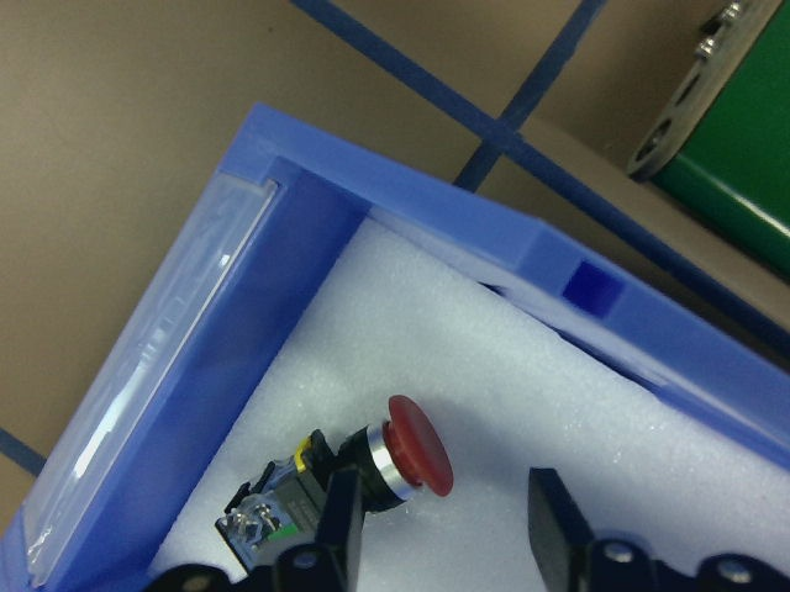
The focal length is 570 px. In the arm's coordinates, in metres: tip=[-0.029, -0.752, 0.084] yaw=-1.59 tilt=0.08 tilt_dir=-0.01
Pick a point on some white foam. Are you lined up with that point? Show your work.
White foam: pixel (519, 370)
Going straight down, the gripper lands at: (436, 468)
Gap right in the picture ~ 0.035 m
Gap up in the picture ~ 0.026 m
Picture right, in the arm's axes = (cos(yaw), sin(yaw)) = (cos(-1.59), sin(-1.59)) = (-0.019, -1.000)
Picture up, in the arm's axes = (-sin(yaw), cos(yaw)) = (1.000, -0.019)
Move = gap right * picture right + gap up * picture up = 0.035 * (-0.019, -1.000) + 0.026 * (1.000, -0.019) = (0.025, -0.035) m
Goal = tip + move = (-0.029, -0.752) + (0.025, -0.035) = (-0.004, -0.787) m
Distance to move = sqrt(0.025**2 + (-0.035)**2) = 0.043 m
Lined up (within 0.02 m)? 0.043 >= 0.02, so no
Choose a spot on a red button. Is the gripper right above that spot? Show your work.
Red button: pixel (378, 468)
Going straight down, the gripper lands at: (436, 468)
Gap right in the picture ~ -0.020 m
Gap up in the picture ~ 0.001 m
Picture right, in the arm's axes = (cos(yaw), sin(yaw)) = (cos(-1.59), sin(-1.59)) = (-0.019, -1.000)
Picture up, in the arm's axes = (-sin(yaw), cos(yaw)) = (1.000, -0.019)
Move = gap right * picture right + gap up * picture up = -0.020 * (-0.019, -1.000) + 0.001 * (1.000, -0.019) = (0.001, 0.020) m
Goal = tip + move = (-0.029, -0.752) + (0.001, 0.020) = (-0.028, -0.732) m
Distance to move = sqrt(0.001**2 + 0.020**2) = 0.02002 m
Lined up (within 0.02 m)? 0.02002 >= 0.02, so no
